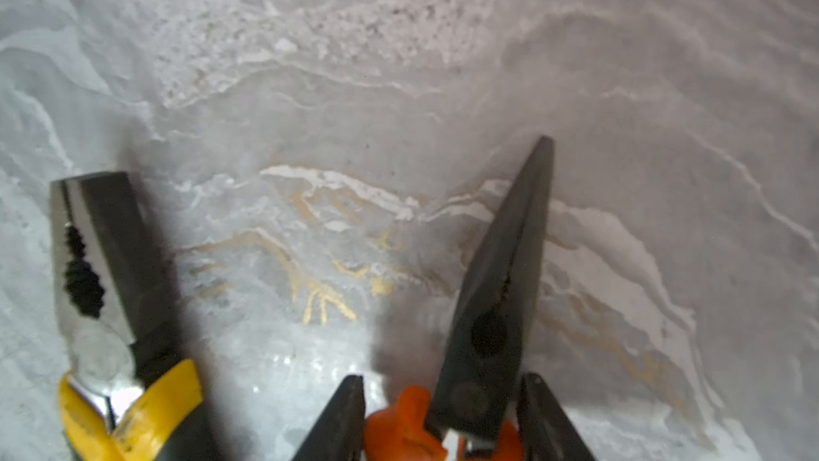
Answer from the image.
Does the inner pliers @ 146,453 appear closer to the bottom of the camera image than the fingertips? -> Yes.
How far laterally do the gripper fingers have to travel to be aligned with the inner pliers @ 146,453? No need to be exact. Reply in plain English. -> Approximately 8 centimeters left.
